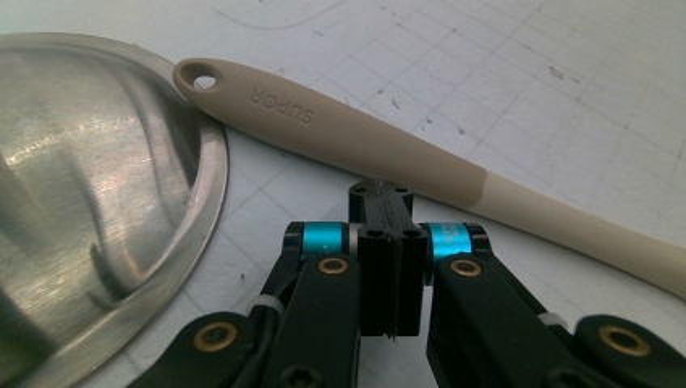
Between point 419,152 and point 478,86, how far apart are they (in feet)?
0.22

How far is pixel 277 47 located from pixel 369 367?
5.50 inches

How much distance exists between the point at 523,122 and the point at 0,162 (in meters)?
0.20

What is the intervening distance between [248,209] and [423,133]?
77 millimetres

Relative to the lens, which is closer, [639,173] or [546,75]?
[639,173]

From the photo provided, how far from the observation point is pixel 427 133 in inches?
5.75

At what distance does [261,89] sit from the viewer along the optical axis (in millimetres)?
121

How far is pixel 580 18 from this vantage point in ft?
0.68

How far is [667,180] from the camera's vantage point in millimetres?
147

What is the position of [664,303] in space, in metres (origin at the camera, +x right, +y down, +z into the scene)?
(0.108, 0.037, 0.118)

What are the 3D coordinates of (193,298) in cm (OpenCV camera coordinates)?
(-4.4, 3.1, 10.3)

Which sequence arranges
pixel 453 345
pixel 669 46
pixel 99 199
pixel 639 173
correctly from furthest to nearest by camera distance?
pixel 669 46 > pixel 639 173 > pixel 99 199 > pixel 453 345

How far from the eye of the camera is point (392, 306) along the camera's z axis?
7.4 cm

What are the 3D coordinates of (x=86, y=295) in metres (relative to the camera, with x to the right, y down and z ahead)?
(-0.071, 0.028, 0.097)

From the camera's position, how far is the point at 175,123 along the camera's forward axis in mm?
131

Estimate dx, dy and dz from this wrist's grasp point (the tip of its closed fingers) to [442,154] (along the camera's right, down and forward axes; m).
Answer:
(0.025, -0.021, 0.009)

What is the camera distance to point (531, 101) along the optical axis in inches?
6.43

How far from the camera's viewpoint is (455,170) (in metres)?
0.12

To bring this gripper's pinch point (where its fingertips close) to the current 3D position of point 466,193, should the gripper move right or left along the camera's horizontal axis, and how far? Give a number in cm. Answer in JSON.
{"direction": "right", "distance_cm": 3.3}

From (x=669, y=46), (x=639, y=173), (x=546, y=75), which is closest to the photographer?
(x=639, y=173)

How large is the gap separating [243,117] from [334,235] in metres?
0.07

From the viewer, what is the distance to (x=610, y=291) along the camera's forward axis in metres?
0.12

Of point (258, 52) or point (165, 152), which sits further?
point (258, 52)

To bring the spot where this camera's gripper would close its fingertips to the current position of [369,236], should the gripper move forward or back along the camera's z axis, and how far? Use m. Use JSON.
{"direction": "back", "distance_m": 0.041}

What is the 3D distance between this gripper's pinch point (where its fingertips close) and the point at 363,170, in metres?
0.02

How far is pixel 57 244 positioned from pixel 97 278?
0.02 meters
